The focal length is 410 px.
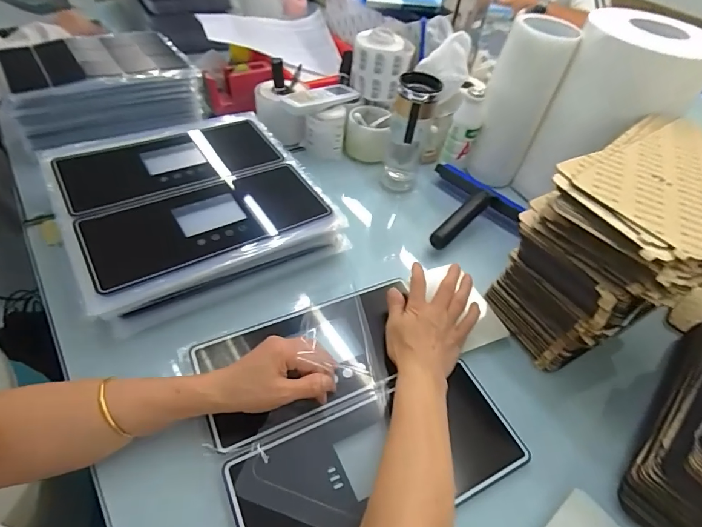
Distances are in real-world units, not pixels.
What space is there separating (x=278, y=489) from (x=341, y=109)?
60.2 centimetres

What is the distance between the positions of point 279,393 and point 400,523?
15.8 centimetres

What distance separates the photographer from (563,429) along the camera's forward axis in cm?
46.0

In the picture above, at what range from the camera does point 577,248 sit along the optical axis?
1.352 feet

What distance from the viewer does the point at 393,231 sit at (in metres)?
0.845

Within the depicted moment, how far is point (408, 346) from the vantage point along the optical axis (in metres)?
0.458

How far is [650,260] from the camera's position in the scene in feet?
1.170

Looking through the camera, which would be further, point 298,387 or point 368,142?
point 368,142

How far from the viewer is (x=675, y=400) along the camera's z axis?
17.43 inches

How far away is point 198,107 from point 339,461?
65.8 cm

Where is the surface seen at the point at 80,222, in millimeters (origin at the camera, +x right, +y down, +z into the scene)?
(-323, -50, 490)

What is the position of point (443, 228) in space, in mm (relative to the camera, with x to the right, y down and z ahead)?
(139, -52, 611)

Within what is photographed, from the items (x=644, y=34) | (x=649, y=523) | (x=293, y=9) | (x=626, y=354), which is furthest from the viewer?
(x=293, y=9)

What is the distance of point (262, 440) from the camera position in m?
0.408

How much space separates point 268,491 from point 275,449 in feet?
0.122

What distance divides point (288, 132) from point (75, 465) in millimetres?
582

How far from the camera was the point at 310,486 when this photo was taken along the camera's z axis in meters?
0.388

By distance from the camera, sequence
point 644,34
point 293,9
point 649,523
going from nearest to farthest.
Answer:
1. point 649,523
2. point 644,34
3. point 293,9

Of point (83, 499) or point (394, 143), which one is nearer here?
point (83, 499)

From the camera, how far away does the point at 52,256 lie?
0.566 m

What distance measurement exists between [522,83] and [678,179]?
0.998 feet

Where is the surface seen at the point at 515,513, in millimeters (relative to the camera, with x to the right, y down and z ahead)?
(156, 237, 389)

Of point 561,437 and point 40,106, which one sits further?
point 40,106
